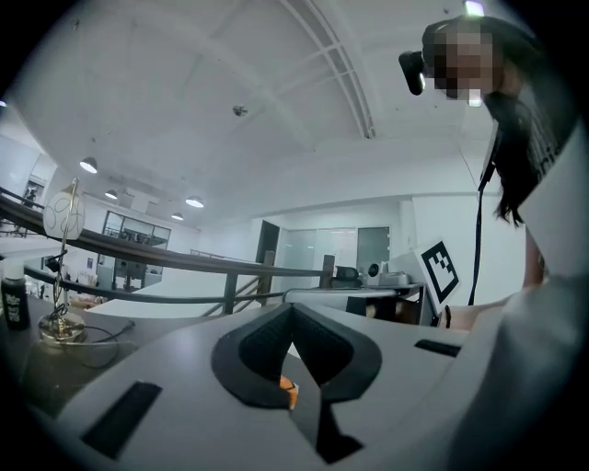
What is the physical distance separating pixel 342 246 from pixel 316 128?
10.025ft

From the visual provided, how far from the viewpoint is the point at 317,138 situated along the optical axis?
2.540 metres

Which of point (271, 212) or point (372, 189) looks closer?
point (372, 189)

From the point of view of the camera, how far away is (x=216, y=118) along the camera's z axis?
2.054m

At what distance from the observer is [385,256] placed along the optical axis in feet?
10.377

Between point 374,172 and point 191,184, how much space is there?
5019mm

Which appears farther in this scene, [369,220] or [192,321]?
[369,220]

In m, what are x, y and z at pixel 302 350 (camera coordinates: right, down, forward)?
(0.008, 0.085, 0.086)

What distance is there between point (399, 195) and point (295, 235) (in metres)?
3.541

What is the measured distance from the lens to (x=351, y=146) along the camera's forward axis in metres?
2.359

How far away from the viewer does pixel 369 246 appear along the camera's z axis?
344.9 cm

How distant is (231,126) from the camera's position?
228.1 centimetres

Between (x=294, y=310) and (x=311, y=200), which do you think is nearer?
(x=294, y=310)

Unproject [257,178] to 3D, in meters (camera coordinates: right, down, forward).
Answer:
(-0.969, -1.613, 3.686)

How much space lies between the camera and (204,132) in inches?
91.34

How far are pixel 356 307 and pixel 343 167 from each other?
9.108 feet

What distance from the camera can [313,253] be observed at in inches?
170.73

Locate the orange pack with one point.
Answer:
(292, 394)
